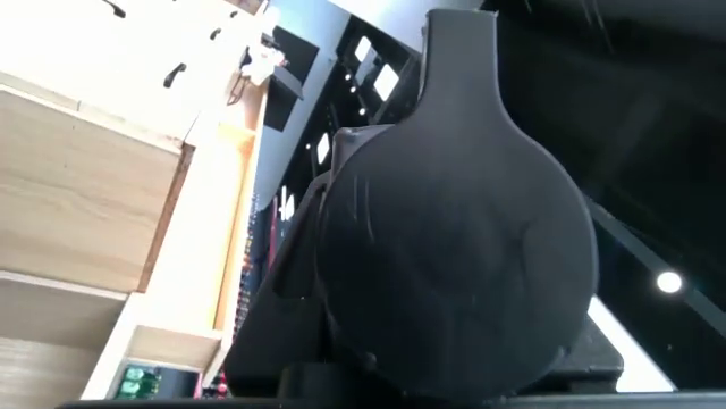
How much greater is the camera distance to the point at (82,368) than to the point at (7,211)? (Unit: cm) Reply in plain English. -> Subtracting the depth of the point at (7,211) from that of the point at (82,368) gives 10.9 cm.
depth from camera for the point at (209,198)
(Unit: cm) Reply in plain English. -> The point at (209,198) appears at a camera distance of 117.0 cm.
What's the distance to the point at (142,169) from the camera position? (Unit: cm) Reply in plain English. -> From the viewpoint of this photo, the point at (142,169) is 53.6 cm away.
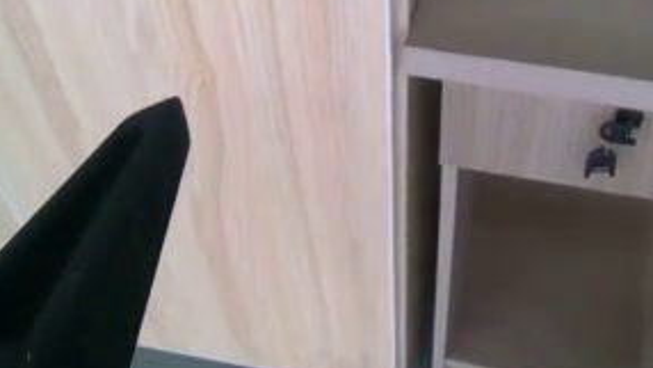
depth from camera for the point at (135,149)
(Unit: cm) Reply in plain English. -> The point at (135,149) appears at a camera distance of 11.7 cm.
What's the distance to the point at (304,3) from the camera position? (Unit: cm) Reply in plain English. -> From the viewpoint of this photo, the point at (304,3) is 54.3 cm away.
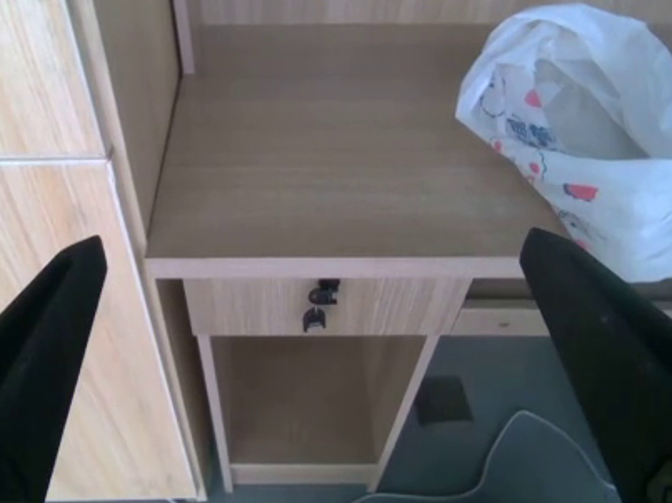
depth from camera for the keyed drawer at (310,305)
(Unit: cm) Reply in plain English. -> The keyed drawer at (310,305) appears at a camera distance of 57.1 cm.
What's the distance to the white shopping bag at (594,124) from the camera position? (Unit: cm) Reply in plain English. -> From the viewpoint of this photo, the white shopping bag at (594,124) is 68.8 cm away.
